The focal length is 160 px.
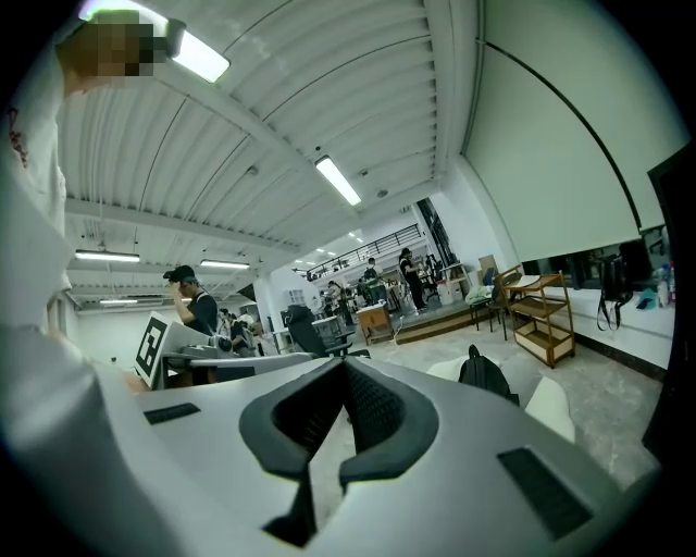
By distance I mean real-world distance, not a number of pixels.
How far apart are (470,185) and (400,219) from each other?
3671 mm

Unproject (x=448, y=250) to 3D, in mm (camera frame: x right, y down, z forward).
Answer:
(3837, -898, 5403)

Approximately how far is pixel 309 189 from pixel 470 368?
2.862 meters

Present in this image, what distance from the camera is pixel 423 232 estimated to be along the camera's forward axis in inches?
214.99

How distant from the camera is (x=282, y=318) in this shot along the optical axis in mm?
4498

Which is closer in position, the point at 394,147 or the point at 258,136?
the point at 258,136

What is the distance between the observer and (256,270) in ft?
14.543

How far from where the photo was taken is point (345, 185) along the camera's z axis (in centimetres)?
213.2

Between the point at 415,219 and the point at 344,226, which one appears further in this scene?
the point at 415,219

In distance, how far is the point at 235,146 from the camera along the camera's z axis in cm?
129.1

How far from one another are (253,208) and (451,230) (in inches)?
168.70

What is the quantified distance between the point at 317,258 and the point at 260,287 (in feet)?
6.437

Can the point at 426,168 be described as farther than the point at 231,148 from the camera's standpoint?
Yes

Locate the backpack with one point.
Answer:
[483,374]

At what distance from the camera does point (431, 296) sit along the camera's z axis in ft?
15.090

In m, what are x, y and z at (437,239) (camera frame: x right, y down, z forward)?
(3.422, -1.293, 5.459)

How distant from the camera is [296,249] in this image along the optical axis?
431.9 centimetres

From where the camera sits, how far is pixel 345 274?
4.972m
